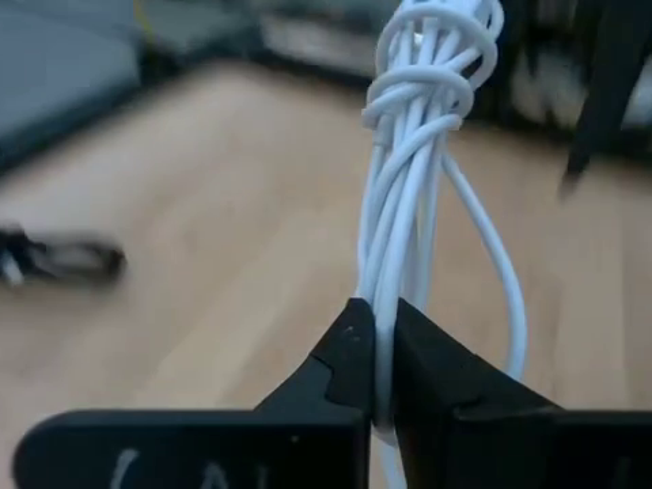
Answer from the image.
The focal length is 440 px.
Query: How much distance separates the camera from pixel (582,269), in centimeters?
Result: 35.9 centimeters
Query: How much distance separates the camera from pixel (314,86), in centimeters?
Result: 58.1 centimeters
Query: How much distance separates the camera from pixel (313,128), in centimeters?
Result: 50.3 centimeters
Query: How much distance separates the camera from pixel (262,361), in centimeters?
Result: 28.4 centimeters
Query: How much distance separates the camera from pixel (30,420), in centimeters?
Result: 25.0 centimeters
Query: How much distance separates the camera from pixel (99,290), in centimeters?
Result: 31.9 centimeters
